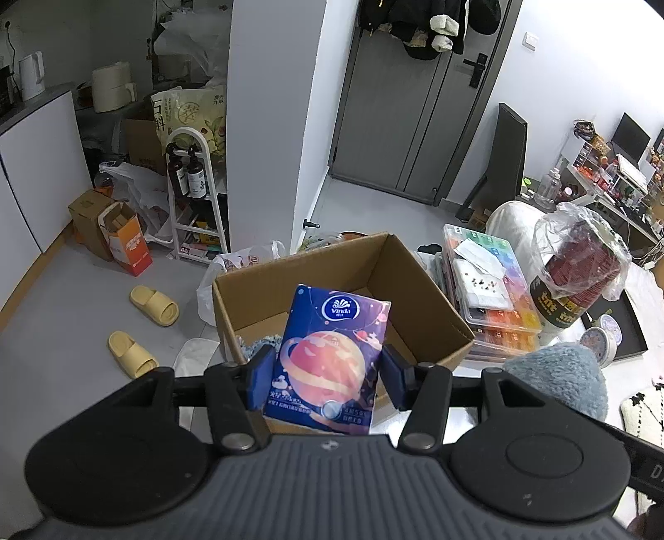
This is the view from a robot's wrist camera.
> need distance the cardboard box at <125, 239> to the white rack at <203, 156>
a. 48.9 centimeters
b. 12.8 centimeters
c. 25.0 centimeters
a
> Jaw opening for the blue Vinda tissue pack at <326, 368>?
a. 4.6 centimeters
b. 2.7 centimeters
a
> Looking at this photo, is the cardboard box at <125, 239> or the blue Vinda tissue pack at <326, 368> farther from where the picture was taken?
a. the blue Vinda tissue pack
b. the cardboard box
b
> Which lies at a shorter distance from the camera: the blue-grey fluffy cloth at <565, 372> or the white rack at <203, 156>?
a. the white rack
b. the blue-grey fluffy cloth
b
